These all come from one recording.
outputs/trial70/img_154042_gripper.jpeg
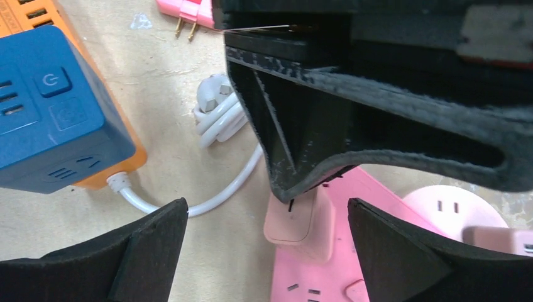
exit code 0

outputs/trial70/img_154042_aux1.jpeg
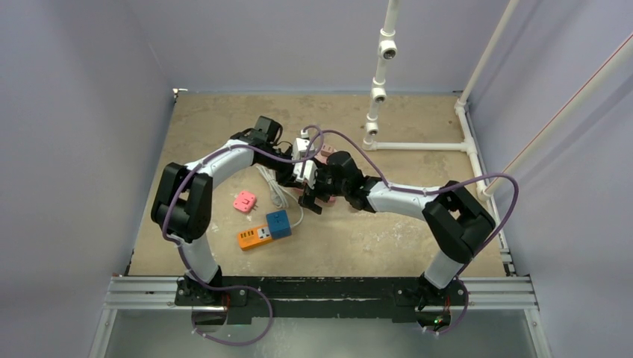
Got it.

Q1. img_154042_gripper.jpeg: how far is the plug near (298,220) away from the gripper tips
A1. 0.019 m

